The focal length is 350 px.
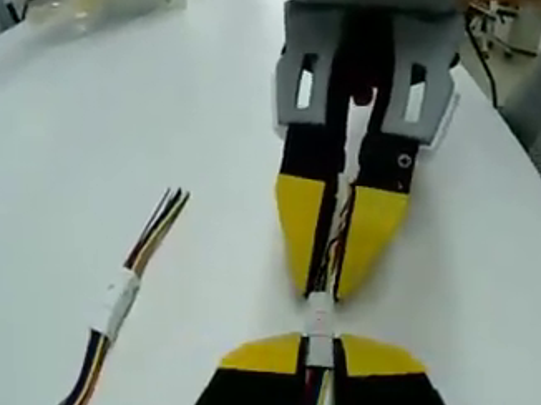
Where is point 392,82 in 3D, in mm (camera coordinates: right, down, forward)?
(50, -50, 133)

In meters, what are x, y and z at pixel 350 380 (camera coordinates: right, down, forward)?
(0.018, 0.045, 0.078)

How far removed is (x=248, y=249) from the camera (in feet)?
0.576

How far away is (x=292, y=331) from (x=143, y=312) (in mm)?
69

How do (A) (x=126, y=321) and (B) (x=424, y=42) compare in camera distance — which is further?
(A) (x=126, y=321)

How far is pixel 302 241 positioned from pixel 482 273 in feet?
0.315

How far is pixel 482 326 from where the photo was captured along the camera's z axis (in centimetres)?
13.1

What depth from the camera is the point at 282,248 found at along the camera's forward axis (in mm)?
175

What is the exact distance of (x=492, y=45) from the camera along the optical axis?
272.0 cm

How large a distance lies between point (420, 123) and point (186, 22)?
0.490 m

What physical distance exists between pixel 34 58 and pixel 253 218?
1.825 feet

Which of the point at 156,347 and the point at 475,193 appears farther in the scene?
the point at 475,193

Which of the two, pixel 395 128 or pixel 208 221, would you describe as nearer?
pixel 395 128

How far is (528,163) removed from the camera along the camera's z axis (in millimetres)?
212

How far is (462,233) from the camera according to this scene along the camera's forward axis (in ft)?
0.565

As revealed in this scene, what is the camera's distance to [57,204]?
0.205 metres

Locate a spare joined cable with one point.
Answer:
[113,317]

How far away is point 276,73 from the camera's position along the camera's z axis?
0.148m
